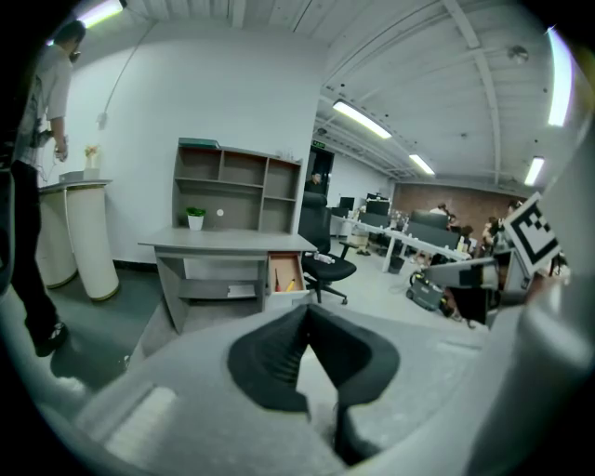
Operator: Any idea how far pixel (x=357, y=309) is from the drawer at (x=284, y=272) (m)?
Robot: about 1.030m
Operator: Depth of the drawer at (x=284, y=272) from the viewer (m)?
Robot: about 0.833m
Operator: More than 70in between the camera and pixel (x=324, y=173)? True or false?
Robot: true
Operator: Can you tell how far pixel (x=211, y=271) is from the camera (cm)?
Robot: about 101.5cm
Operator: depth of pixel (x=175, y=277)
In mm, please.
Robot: about 741mm
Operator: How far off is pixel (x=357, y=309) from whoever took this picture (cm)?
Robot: about 134.7cm
